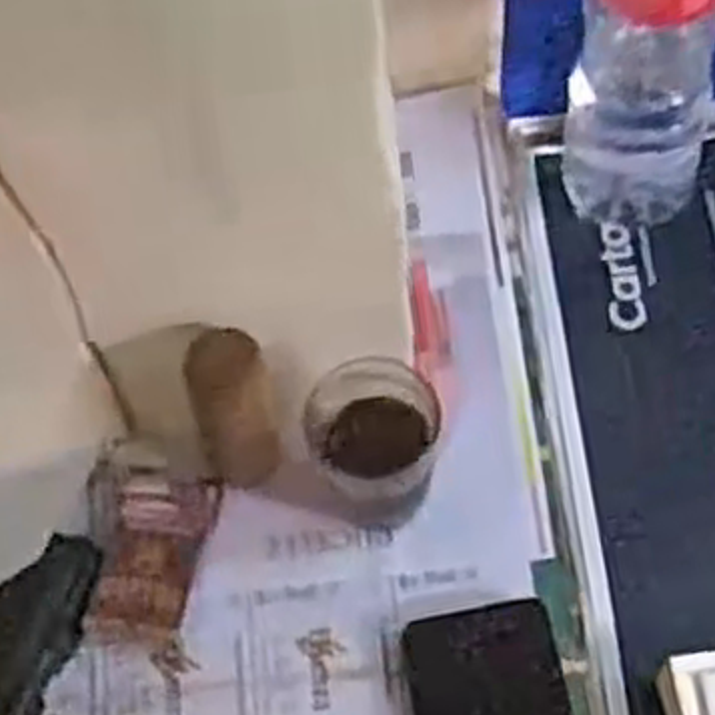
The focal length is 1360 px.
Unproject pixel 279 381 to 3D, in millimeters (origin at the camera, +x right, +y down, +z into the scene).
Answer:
(-40, 13, 713)

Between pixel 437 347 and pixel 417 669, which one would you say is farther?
pixel 437 347

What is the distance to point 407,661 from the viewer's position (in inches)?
28.13

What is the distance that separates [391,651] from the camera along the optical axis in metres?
0.72

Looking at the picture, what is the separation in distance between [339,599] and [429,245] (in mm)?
237

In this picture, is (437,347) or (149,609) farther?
(437,347)

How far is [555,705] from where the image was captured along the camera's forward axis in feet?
2.27

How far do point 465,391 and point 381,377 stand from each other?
107 mm

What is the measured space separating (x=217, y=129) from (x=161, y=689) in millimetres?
310

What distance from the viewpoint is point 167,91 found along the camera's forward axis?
2.516ft

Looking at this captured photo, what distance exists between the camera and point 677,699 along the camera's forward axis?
2.293 ft

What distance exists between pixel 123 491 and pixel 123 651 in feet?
0.29

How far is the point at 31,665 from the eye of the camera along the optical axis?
72.7cm

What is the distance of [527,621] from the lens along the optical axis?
71.3 centimetres

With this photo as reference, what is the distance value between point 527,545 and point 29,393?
10.90 inches

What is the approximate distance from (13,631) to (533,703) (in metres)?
0.28

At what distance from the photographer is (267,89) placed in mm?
779

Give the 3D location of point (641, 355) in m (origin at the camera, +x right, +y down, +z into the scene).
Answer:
(0.185, -0.001, 0.874)

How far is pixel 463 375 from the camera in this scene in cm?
80.2

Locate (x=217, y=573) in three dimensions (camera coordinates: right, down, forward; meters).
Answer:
(-0.075, 0.118, 0.744)
